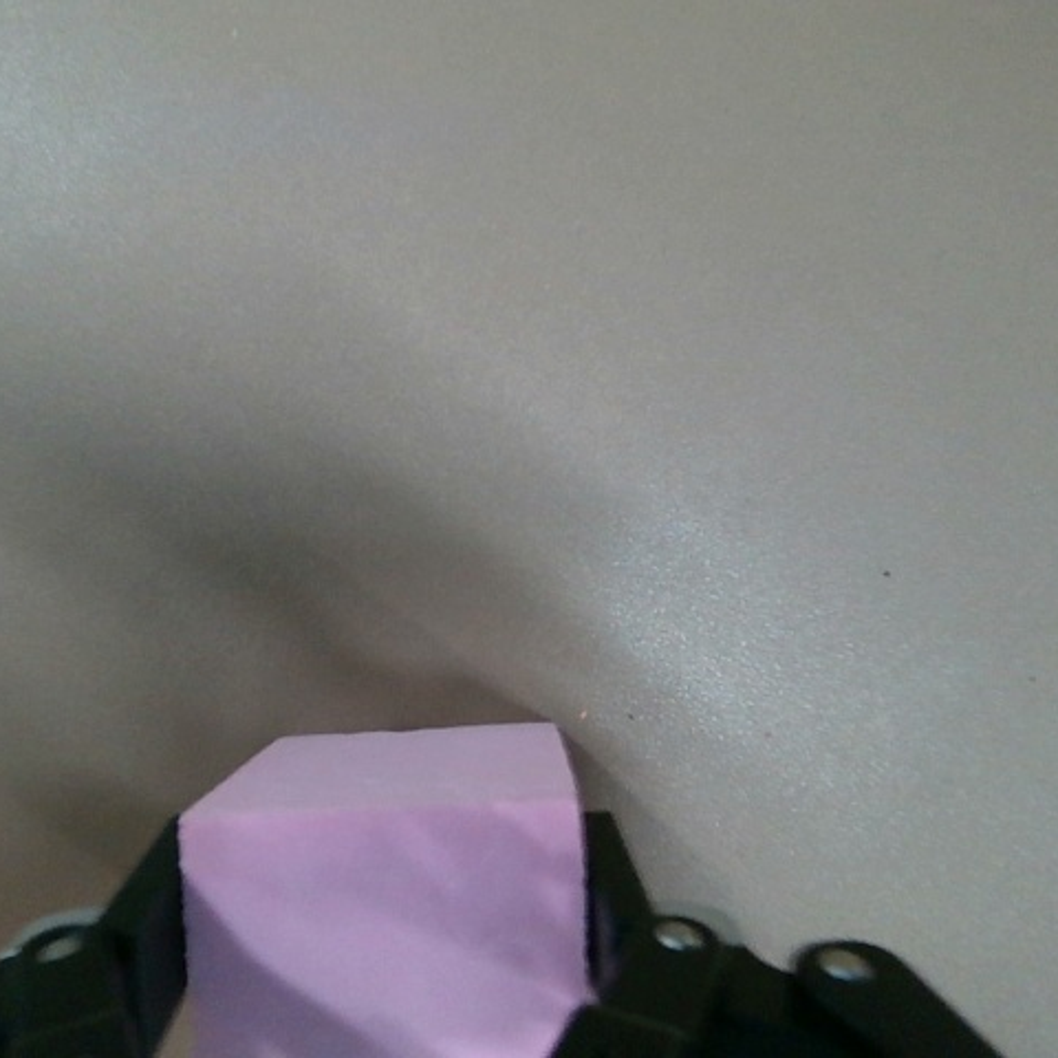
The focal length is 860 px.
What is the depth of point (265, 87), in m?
0.191
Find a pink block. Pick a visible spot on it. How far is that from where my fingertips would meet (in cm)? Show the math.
Where the fingertips would meet: pixel (394, 843), depth ≈ 16.4 cm
Pink block: pixel (384, 882), depth ≈ 12.4 cm
Ahead = object depth − fingertip depth = 12.4 − 16.4 = -4.0 cm
Right of the fingertips ≈ 0.1 cm
Down from the fingertips ≈ -0.9 cm
Distance = √(ahead² + right² + down²) = √((-4.0)² + 0.1² + (-0.9)²) = 4.1 cm
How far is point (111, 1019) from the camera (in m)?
0.090
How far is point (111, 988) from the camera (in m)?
0.102
